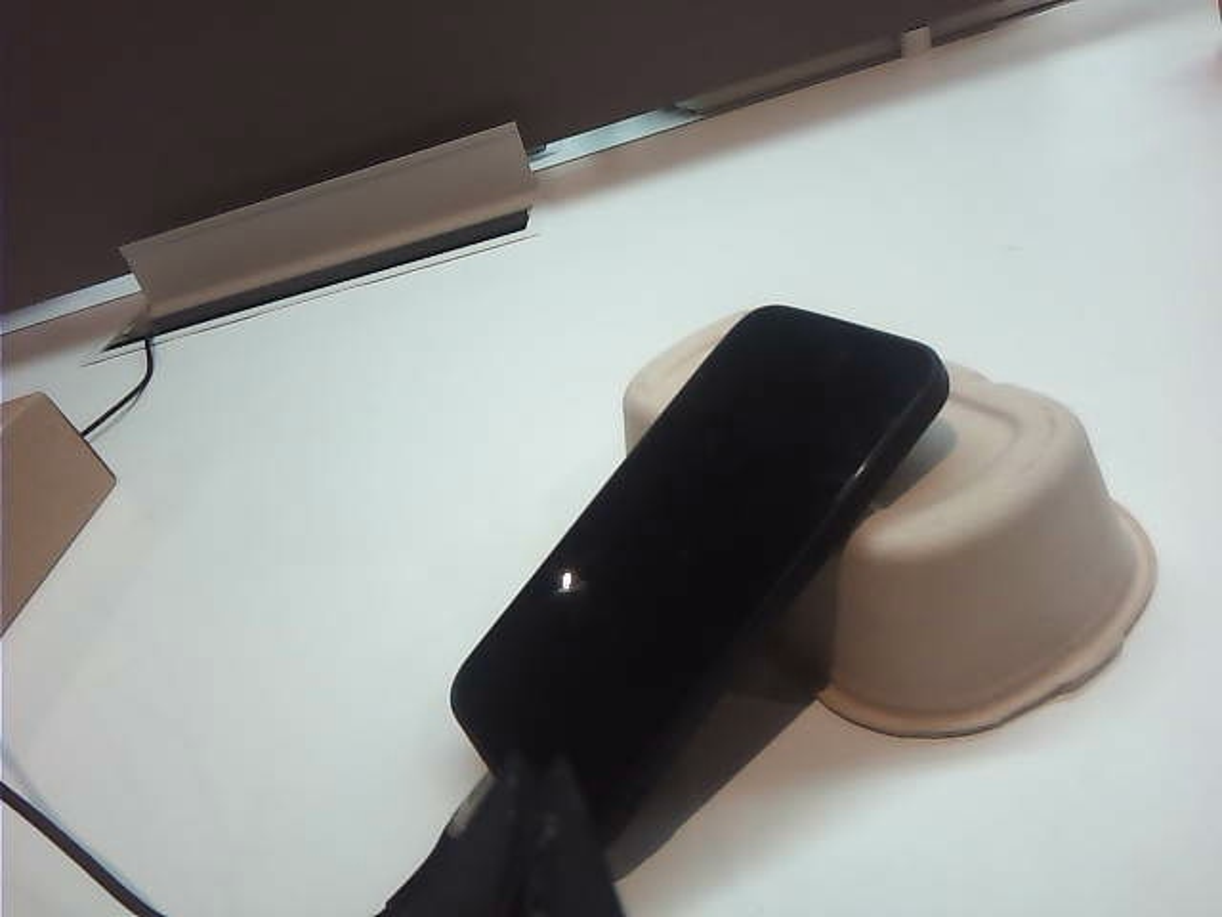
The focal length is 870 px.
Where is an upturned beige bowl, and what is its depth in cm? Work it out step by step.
Location: (995, 574)
Endpoints: (889, 732), (1083, 432)
Apparent size = sqrt((1083 - 889)^2 + (732 - 432)^2) = 357 px
Real size: about 9.5 cm
Depth = focal length * real size / apparent size = 870 * 9.5 / 357 = 23.2 cm
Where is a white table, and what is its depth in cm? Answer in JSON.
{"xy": [285, 574], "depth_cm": 37.7}
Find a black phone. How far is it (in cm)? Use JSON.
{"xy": [707, 553], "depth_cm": 23.2}
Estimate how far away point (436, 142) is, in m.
0.733
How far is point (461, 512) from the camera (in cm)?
37.5
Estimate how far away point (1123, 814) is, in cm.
19.9
